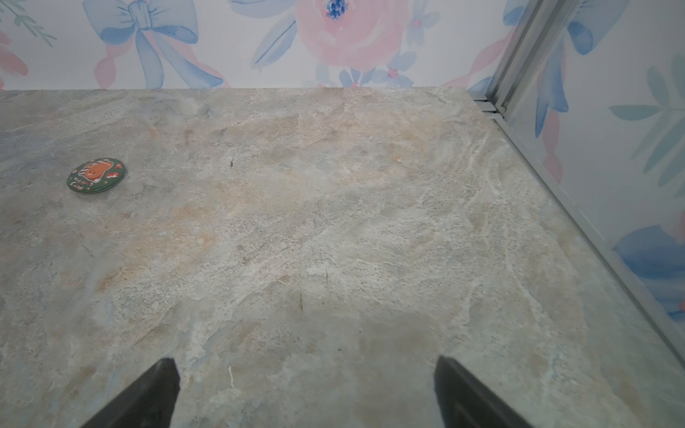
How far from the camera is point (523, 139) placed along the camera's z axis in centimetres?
42.4

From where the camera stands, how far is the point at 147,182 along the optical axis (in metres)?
0.24

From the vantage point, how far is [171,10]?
1.058 ft

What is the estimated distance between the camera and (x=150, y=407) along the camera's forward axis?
0.07 m

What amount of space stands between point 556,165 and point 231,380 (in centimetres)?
42.4

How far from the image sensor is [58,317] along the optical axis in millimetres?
156

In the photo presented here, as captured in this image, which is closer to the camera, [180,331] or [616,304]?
[180,331]

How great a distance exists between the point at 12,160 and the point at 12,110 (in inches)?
4.68

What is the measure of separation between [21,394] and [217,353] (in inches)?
4.43

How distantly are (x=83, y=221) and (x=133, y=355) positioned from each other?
0.14 m

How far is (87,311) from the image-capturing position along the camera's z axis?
0.16 metres

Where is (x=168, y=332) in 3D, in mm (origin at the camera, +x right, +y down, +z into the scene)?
(-115, 74, 162)

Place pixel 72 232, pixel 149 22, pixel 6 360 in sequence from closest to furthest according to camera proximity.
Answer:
pixel 6 360
pixel 72 232
pixel 149 22

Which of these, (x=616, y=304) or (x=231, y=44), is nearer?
(x=616, y=304)

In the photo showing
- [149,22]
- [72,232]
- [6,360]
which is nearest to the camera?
[6,360]

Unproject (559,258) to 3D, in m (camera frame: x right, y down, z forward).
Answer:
(0.169, 0.034, 0.238)

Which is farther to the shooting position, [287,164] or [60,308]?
[287,164]

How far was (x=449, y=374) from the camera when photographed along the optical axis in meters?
0.09

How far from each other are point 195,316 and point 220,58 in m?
0.35

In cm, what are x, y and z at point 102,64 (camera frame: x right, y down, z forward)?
(-34.6, -20.4, 34.7)

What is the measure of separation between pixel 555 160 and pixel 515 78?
126 millimetres

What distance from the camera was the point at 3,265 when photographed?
0.565ft

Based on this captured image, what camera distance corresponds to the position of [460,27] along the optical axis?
386 mm
